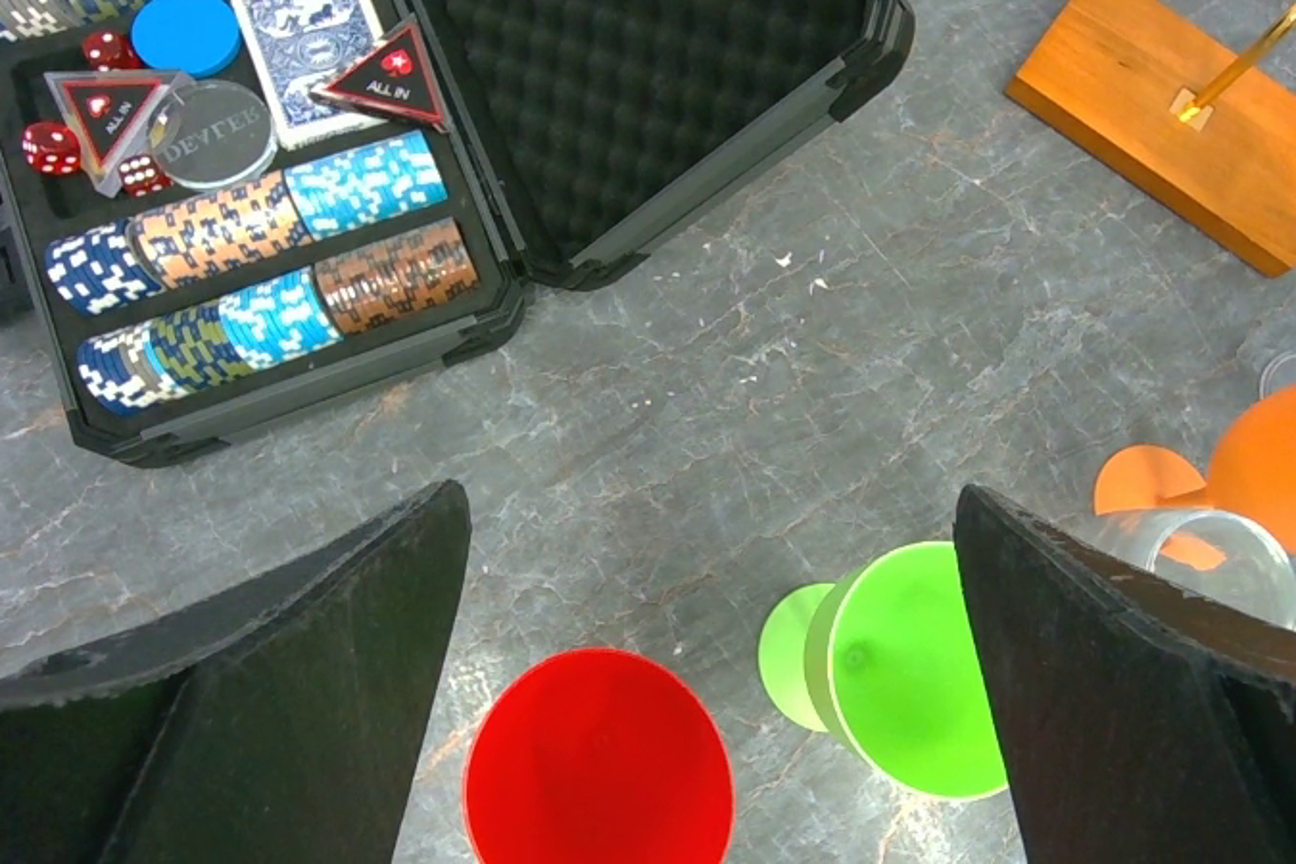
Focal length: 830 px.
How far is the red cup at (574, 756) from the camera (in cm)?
26.0
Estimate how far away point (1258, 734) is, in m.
0.067
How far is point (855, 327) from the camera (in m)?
0.484
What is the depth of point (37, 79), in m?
0.407
